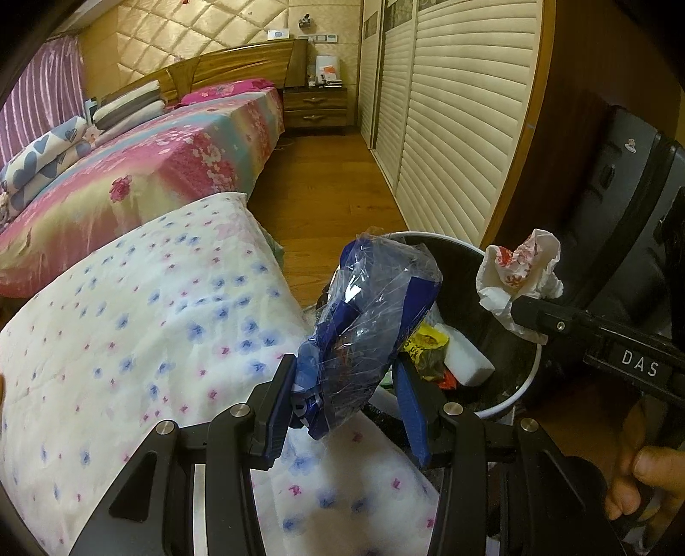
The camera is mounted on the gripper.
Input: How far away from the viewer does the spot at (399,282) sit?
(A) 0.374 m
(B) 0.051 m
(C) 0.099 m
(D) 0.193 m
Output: C
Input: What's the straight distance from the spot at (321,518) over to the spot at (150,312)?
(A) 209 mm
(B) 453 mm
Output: A
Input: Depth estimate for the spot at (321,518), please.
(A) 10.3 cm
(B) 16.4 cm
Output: A
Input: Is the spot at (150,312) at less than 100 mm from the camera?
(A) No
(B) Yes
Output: A
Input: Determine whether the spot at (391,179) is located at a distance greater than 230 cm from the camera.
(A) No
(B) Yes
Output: A
